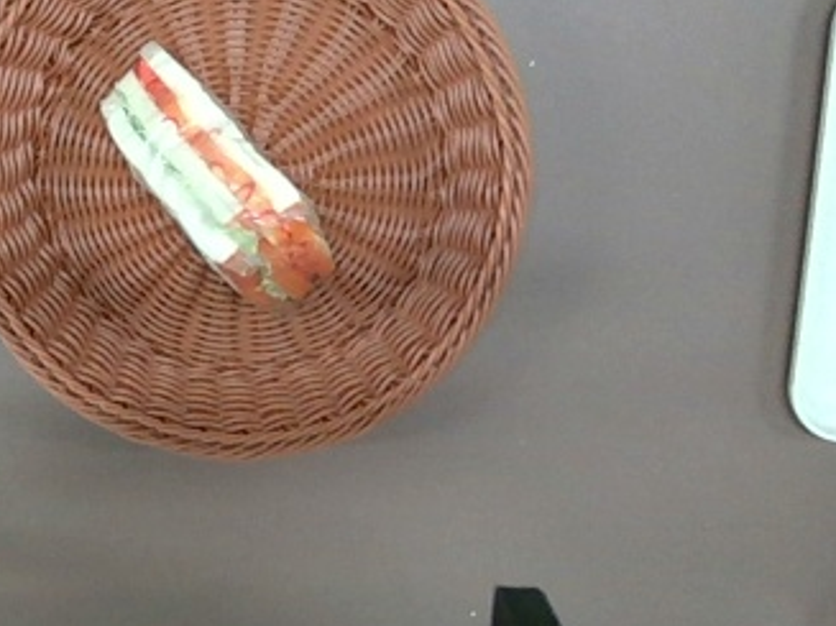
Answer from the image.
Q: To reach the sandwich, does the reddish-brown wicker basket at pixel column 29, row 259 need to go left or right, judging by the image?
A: right
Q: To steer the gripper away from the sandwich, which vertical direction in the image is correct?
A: down
